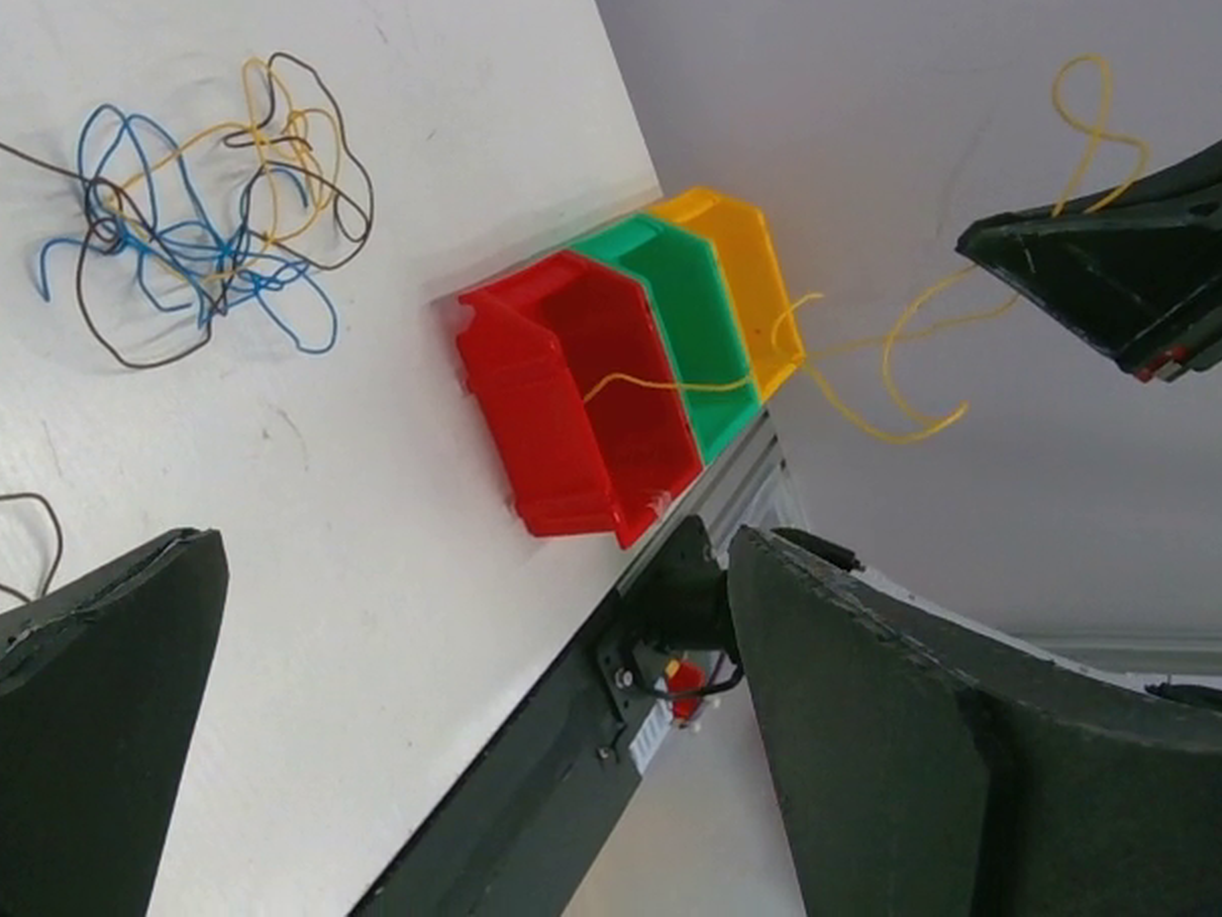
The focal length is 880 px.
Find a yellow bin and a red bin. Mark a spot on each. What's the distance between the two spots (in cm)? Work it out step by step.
Yellow bin: pixel (705, 211), depth ≈ 75.6 cm
Red bin: pixel (598, 457), depth ≈ 52.5 cm
Difference in the image plane ≈ 24.2 cm
Depth difference = 75.6 - 52.5 = 23.1 cm
Distance = √(difference in the image plane² + depth difference²) = √(24.2² + 23.1²) = 33.5 cm
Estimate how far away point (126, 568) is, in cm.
11.9
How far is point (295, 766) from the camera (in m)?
0.43
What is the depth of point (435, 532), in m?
0.53
